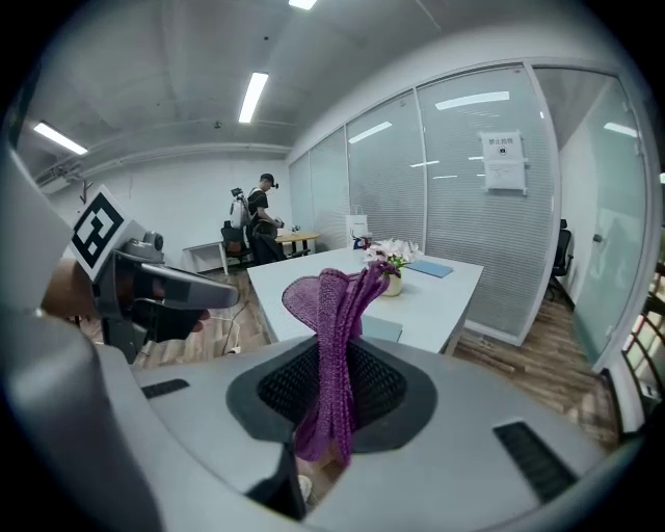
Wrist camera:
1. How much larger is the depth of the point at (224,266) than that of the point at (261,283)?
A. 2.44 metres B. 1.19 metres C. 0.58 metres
A.
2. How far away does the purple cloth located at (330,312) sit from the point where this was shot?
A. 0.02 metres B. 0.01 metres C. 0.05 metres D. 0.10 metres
D.
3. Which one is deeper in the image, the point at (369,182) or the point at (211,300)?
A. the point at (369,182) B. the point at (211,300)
A.
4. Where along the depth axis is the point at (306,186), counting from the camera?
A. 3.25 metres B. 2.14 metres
A.
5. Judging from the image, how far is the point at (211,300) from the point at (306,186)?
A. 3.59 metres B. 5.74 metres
A.
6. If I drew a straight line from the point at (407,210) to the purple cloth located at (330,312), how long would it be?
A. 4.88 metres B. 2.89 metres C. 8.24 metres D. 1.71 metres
D.
